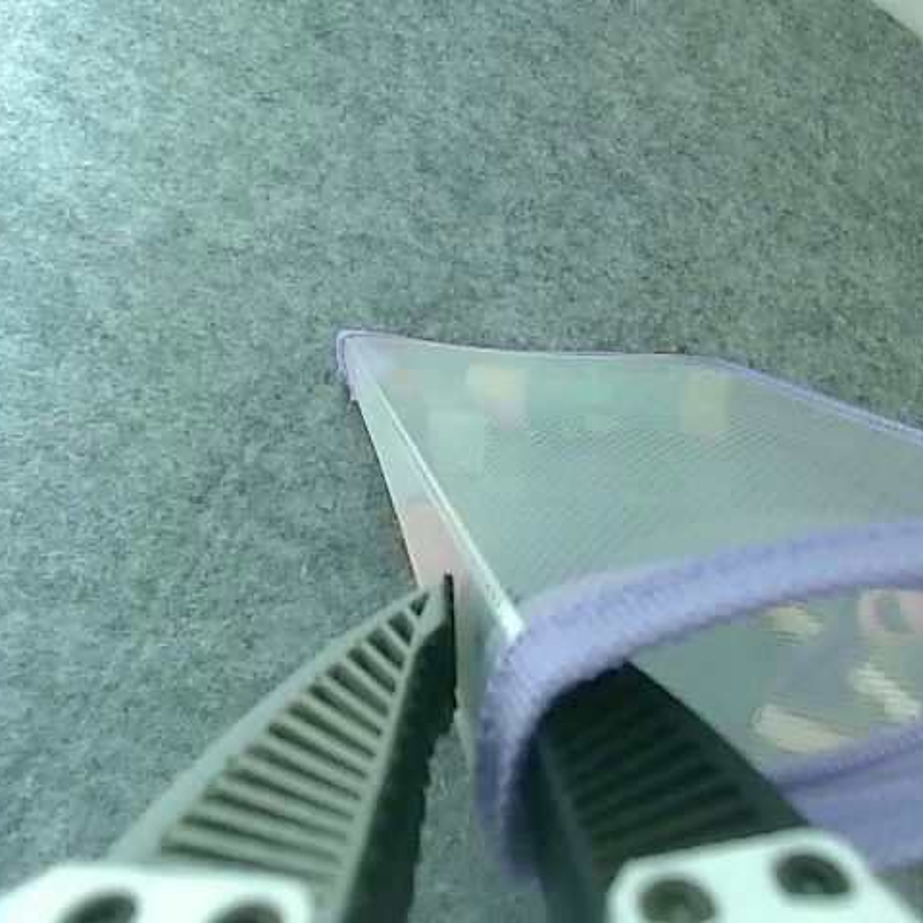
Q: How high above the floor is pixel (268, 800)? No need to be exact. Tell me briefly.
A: Its height is 18 cm.
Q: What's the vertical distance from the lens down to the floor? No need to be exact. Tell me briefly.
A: It's 28 cm up.
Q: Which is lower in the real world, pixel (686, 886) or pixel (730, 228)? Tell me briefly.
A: Pixel (730, 228) is lower.
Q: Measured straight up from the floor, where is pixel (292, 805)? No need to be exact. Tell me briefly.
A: It's 18 cm up.
